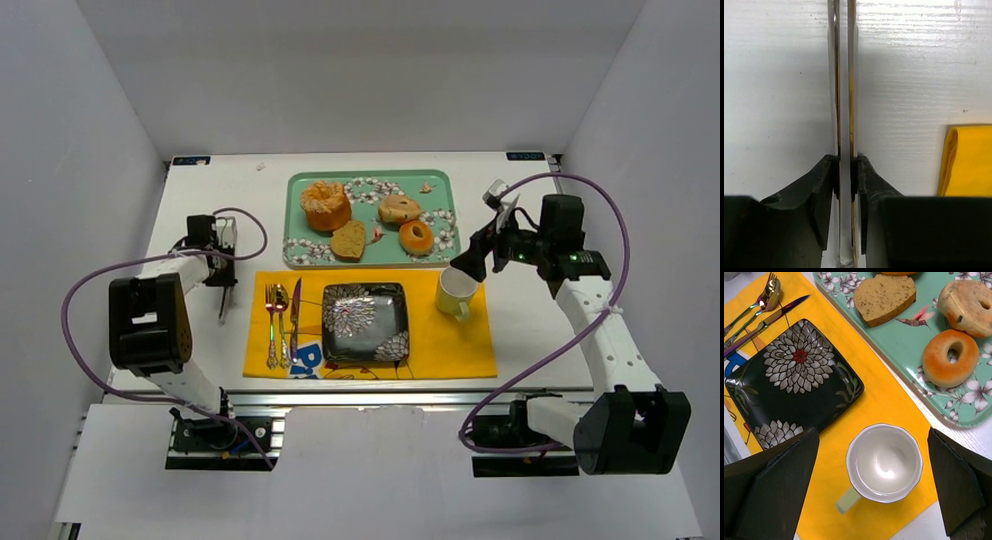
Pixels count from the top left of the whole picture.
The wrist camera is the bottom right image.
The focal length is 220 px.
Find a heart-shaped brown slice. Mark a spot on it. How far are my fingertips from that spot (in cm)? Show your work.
Where the fingertips would meet: pixel (872, 433), depth ≈ 14.9 cm
Heart-shaped brown slice: pixel (885, 295), depth ≈ 39.0 cm
Ahead = object depth - fingertip depth = 39.0 - 14.9 = 24.1 cm
Right of the fingertips ≈ 1.1 cm
Down from the fingertips ≈ -22.0 cm
Distance = √(ahead² + right² + down²) = √(24.1² + 1.1² + (-22.0)²) = 32.6 cm
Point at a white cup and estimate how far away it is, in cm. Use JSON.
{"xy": [883, 462], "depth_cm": 33.4}
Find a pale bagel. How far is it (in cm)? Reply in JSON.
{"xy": [970, 306], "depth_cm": 32.7}
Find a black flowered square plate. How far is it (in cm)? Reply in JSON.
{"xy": [792, 383], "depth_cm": 38.6}
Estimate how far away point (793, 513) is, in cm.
10.5
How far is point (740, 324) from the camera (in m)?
0.44
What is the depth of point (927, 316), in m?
0.40
